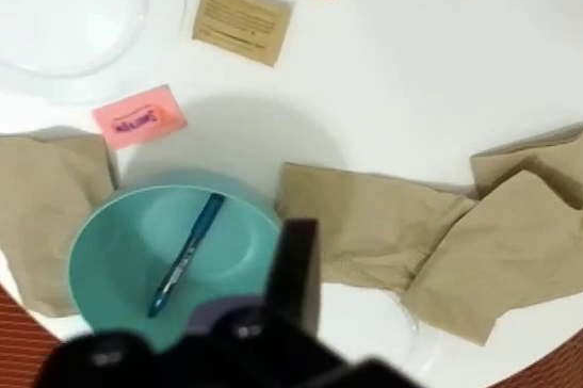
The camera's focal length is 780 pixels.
bowl pixel ... (102, 243)
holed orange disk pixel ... No holed orange disk in view.
whole pen pixel ... (187, 256)
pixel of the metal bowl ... No metal bowl visible.
